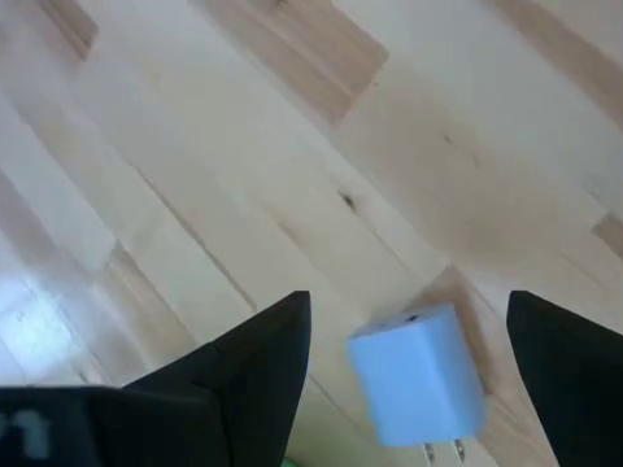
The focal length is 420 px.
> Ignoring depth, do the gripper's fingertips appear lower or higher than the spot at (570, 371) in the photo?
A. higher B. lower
A
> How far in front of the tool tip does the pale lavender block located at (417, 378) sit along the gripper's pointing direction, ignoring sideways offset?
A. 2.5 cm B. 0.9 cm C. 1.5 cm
A
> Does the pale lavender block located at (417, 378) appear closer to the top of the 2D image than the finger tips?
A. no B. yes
A
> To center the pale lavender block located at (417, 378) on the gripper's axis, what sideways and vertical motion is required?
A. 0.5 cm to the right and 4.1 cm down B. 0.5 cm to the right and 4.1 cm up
A
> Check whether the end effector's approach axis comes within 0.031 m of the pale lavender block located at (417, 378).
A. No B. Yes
A
